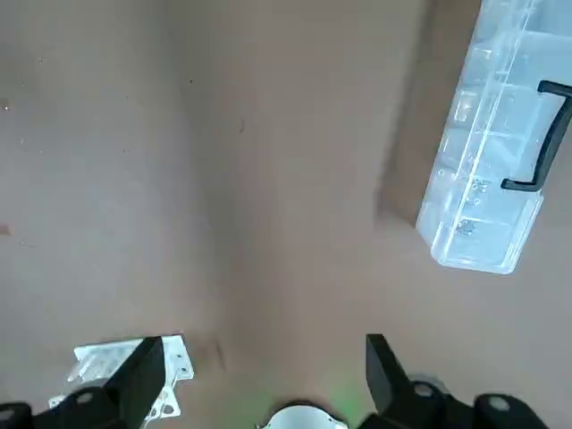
For a straight-on approach to the black handle, shift the end effector 13.0 inches to the right and 4.6 inches up.
